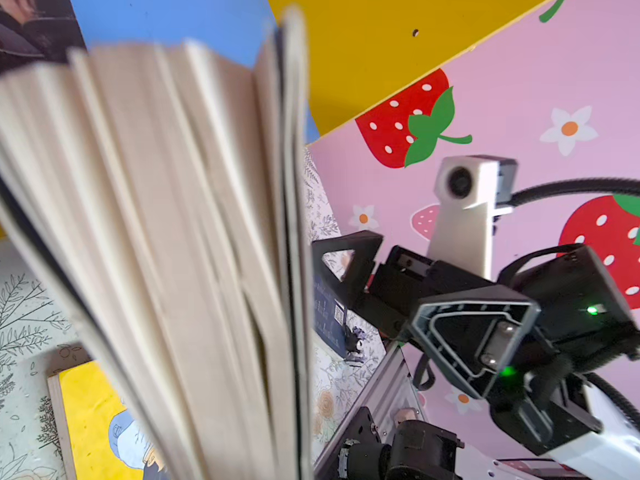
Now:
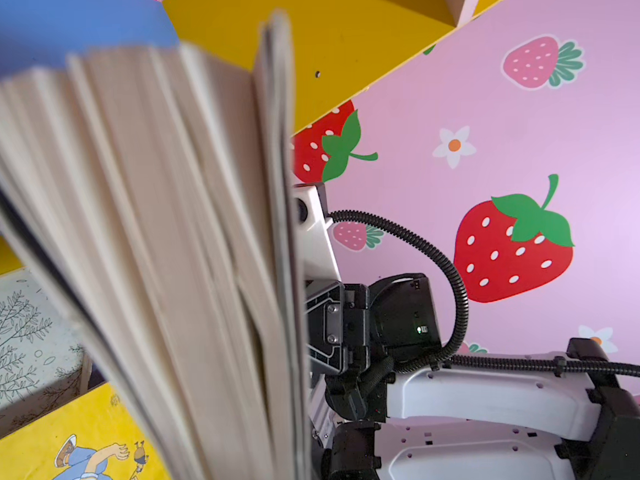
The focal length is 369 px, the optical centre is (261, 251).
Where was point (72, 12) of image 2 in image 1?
out of view
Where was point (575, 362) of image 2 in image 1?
moved
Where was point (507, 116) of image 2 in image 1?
out of view
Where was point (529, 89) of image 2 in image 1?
out of view
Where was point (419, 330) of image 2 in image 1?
moved
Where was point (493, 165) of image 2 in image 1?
[618, 154]
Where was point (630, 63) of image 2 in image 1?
out of view
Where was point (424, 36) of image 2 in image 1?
out of view
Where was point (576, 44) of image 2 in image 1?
out of view
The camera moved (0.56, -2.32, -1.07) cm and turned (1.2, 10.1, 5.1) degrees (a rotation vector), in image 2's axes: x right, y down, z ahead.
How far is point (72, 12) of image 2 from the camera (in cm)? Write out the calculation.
Same point in image 1: out of view, so can't triangulate
Depth ≈ 30.2 cm
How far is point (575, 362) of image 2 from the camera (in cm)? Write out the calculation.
Same point in image 1: it moved, so can't triangulate
Depth ≈ 34.2 cm
